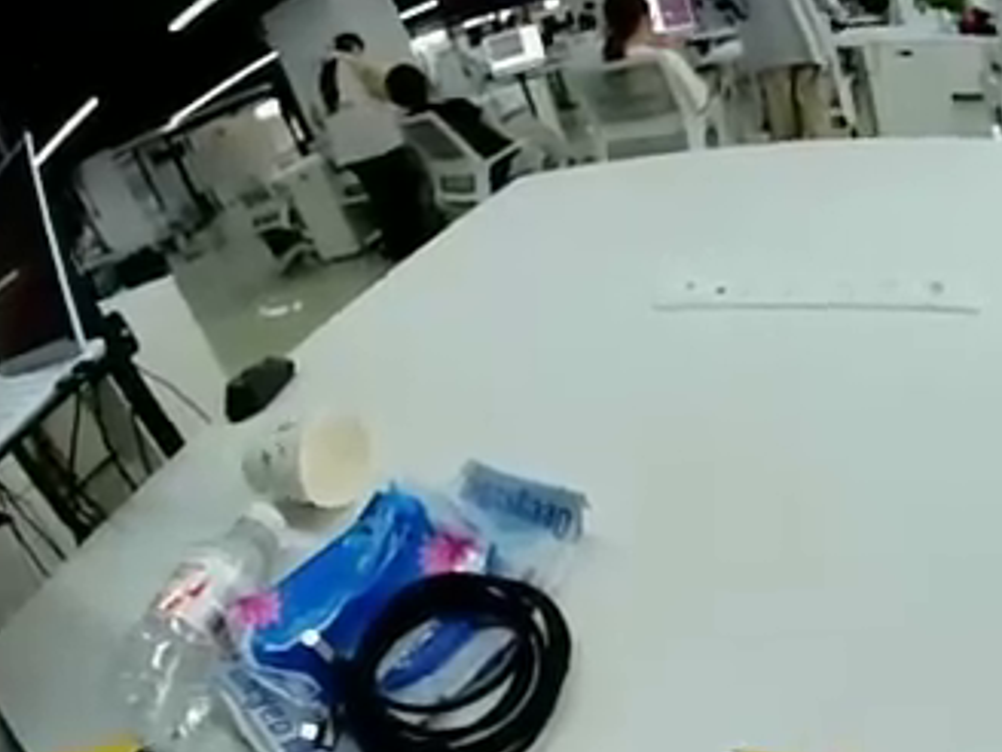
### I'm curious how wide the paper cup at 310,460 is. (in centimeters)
5.7 cm.

